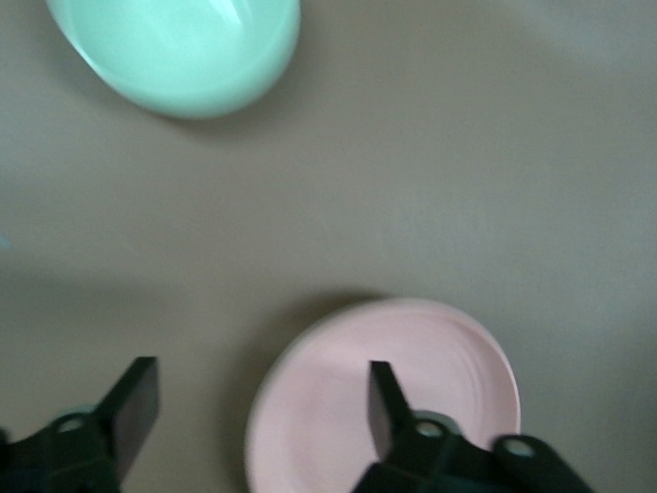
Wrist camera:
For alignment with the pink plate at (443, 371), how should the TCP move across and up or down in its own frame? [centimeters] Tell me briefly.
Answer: It's 11.9 centimeters right and 5.7 centimeters down.
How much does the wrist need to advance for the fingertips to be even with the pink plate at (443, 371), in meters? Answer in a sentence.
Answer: Only counting the approach direction, the pink plate at (443, 371) is forward of the fingertip plane by 0.150 meters.
